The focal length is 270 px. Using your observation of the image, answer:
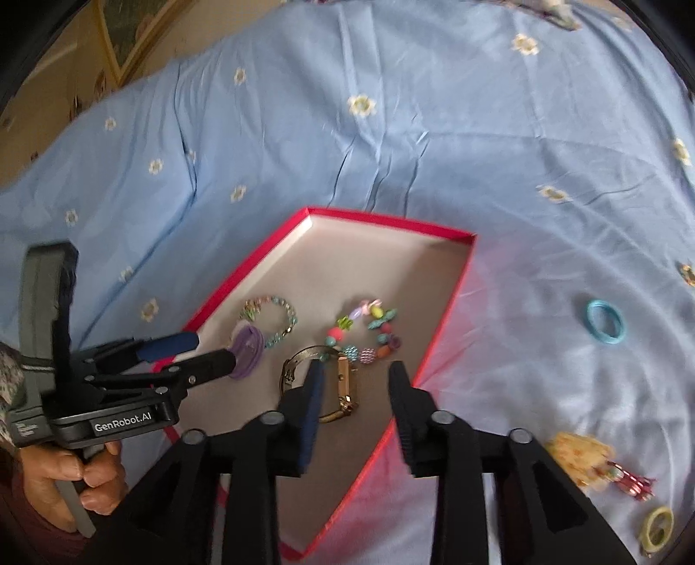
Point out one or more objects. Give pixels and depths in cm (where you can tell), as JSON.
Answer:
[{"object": "bed", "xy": [478, 131], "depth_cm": 31.4}, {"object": "blue ring", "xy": [604, 322]}, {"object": "red box", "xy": [438, 304], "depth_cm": 20.9}]

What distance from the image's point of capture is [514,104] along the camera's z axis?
27.0 cm

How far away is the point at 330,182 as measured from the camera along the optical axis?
0.415 meters

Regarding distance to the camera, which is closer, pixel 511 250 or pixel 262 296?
pixel 511 250

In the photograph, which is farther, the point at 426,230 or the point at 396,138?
the point at 396,138

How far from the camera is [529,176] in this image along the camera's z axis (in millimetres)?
275

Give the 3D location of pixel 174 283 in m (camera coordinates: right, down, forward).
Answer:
(-0.306, -0.026, 0.385)

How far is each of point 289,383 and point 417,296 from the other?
125 mm

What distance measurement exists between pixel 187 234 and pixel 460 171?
21.71 inches

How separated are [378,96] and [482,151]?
0.191 m

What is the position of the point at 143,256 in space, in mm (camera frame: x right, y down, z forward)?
(-521, -104, 511)

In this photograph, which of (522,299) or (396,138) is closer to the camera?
(522,299)

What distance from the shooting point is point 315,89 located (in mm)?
366

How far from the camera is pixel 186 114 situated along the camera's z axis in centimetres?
52.1

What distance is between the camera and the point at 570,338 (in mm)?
150

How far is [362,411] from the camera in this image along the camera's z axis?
0.167 m

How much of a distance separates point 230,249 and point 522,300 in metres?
0.389

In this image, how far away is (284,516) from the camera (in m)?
0.126
